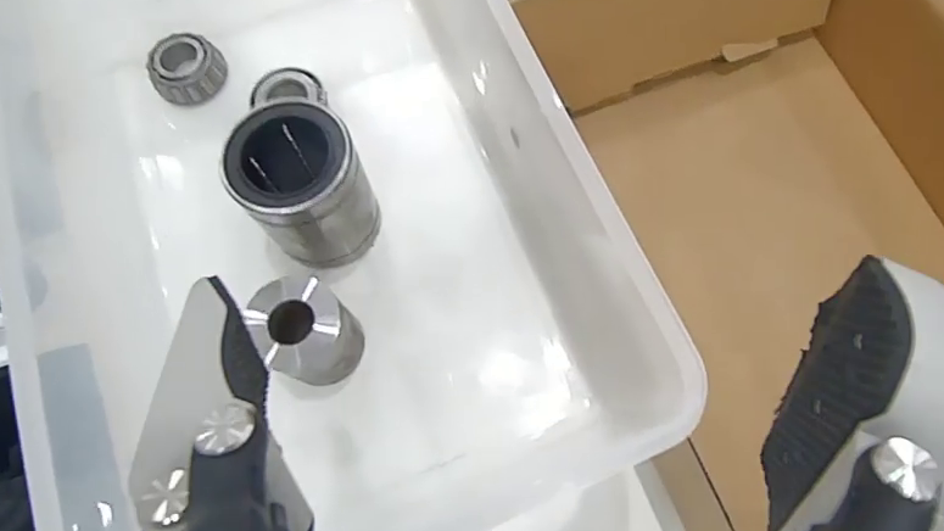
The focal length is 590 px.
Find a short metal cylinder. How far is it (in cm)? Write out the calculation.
Pixel: (292, 165)
Edge pixels: (245, 116), (369, 244)
Size in pixels = √((369 - 245)² + (244 - 116)²) = 178 px
Actual size ≈ 7.7 cm
Distance = focal length × actual size / size in pixels = 590 × 7.7 / 178 = 25.5 cm
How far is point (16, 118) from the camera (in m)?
0.21
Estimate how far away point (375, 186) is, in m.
0.30
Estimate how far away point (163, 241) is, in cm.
28.4
